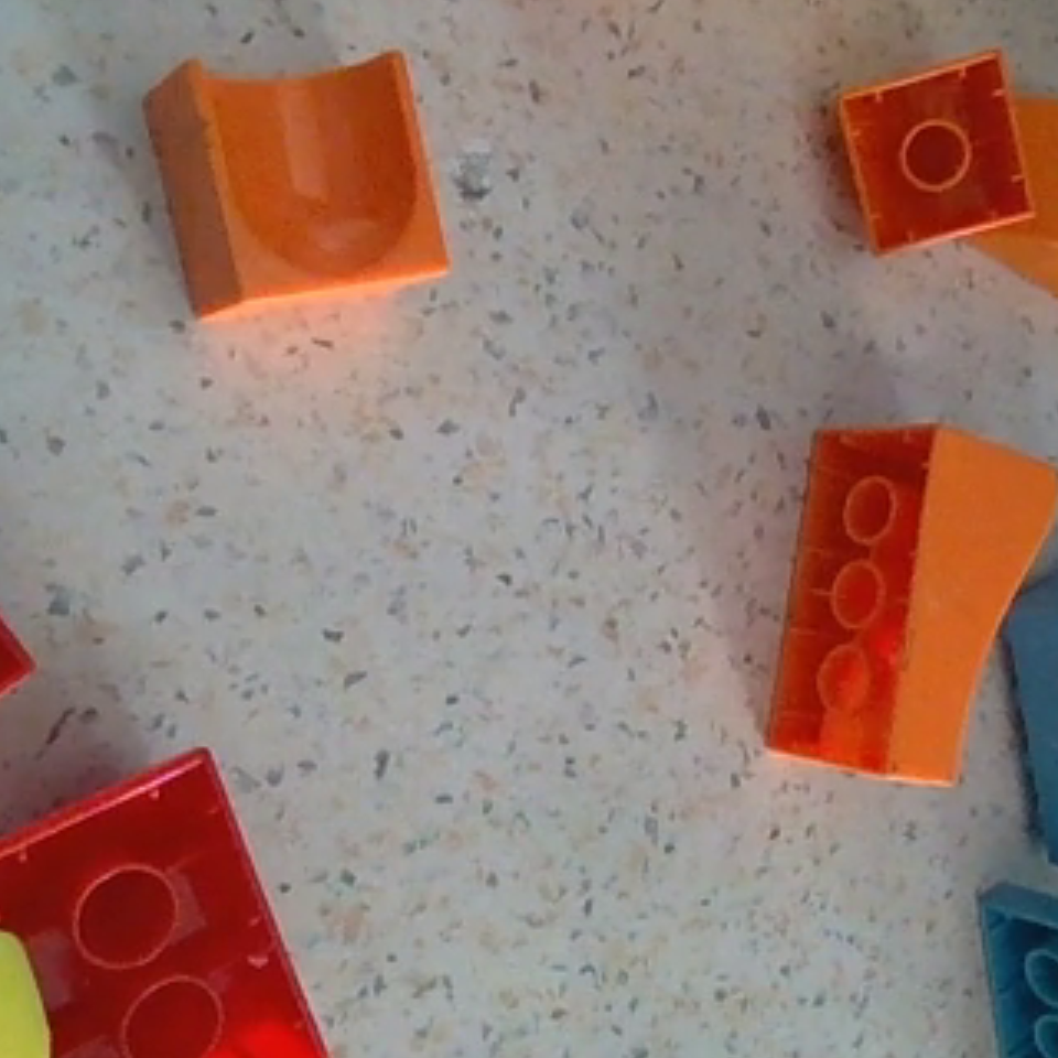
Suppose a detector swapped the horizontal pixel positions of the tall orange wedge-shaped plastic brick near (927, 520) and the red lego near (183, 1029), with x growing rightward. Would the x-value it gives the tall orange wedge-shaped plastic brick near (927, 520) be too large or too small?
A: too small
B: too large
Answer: A: too small
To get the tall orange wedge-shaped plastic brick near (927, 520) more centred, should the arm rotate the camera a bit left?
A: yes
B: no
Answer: B: no
